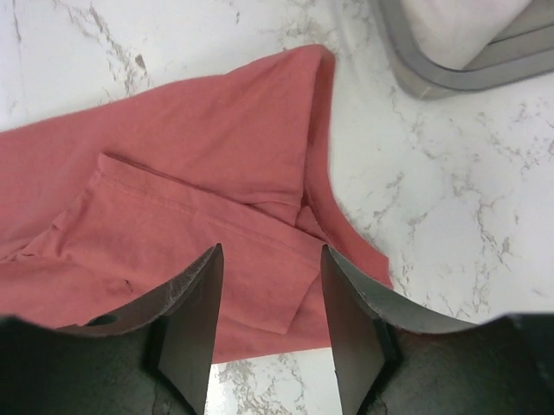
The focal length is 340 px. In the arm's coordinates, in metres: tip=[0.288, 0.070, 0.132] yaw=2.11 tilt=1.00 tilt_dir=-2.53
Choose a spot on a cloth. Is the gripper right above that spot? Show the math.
Cloth: pixel (118, 190)
Spot straight below the gripper: (289, 253)
Offset right in the image ≈ -0.139 m
Offset up in the image ≈ 0.053 m
Image right, in the arm's axes = (cos(yaw), sin(yaw)) = (cos(2.11), sin(2.11)) = (-0.513, 0.858)
Image up, in the arm's axes = (-sin(yaw), cos(yaw)) = (-0.858, -0.513)
Move = offset right · image right + offset up · image up = -0.139 · (-0.513, 0.858) + 0.053 · (-0.858, -0.513) = (0.026, -0.146) m
Target = tip + move = (0.288, 0.070) + (0.026, -0.146) = (0.314, -0.076) m
Length of the move = √(0.026² + (-0.146)²) = 0.148 m
Lined up (within 0.02 m)? 0.148 ≥ 0.02, so no
